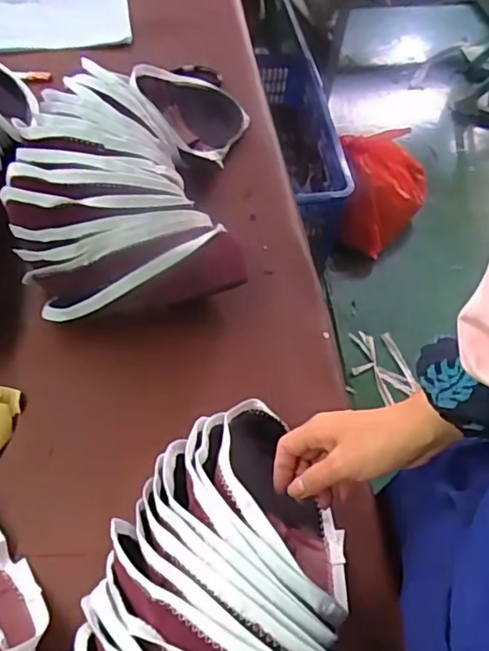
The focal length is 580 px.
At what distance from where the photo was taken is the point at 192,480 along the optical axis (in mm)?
479

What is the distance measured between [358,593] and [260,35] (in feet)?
8.498

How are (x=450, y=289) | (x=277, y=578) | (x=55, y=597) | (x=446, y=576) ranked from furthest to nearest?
(x=450, y=289) > (x=55, y=597) > (x=277, y=578) > (x=446, y=576)

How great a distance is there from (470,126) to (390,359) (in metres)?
1.294

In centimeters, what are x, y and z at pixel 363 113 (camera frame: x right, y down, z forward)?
(53.5, -95.1, 267.7)

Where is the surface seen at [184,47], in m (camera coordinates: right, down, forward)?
(-0.111, -0.509, 1.083)

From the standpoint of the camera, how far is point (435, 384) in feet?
1.455

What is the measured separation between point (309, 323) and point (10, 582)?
448mm

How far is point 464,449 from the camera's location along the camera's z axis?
44.9cm

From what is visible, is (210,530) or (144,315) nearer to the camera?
(210,530)

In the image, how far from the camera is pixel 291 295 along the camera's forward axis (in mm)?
765

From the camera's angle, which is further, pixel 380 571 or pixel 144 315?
pixel 144 315

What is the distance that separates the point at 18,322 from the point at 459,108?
2.150 m

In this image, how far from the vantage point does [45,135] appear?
706mm

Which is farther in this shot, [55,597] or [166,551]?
[55,597]

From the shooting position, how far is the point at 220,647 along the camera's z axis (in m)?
0.393

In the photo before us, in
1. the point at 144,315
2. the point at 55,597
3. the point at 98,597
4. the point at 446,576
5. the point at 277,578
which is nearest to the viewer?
the point at 446,576

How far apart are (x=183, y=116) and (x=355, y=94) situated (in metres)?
1.877

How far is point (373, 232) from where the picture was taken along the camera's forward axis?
71.38 inches

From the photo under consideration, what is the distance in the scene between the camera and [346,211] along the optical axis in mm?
1720

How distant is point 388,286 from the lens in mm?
1789

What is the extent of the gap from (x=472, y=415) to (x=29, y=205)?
0.499m

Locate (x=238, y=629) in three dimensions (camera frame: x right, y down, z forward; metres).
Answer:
(-0.004, 0.211, 0.398)
